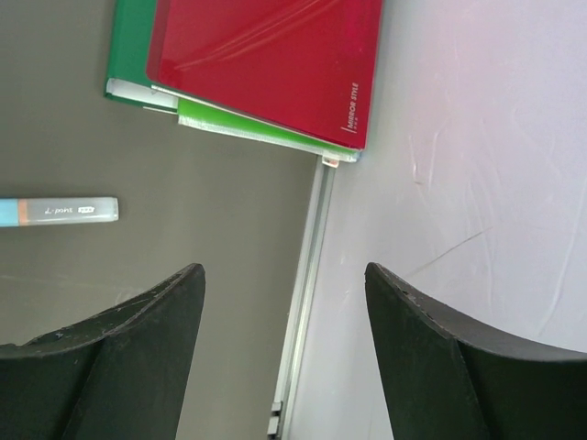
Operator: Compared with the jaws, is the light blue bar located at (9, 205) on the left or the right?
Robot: Left.
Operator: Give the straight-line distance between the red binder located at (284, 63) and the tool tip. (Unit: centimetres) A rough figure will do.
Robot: 29 cm.
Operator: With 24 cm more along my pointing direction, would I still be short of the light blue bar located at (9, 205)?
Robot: No.
